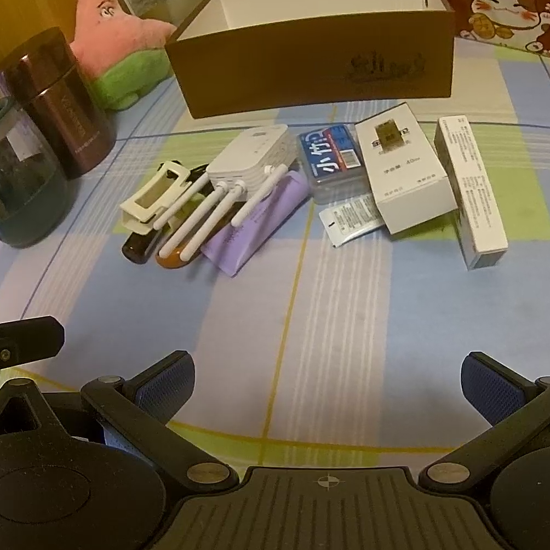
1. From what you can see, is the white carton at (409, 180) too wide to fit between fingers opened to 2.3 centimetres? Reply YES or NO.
YES
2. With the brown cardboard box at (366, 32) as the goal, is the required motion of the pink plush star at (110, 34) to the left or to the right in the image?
right
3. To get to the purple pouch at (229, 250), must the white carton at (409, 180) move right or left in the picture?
left
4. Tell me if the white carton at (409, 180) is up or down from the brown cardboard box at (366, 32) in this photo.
down
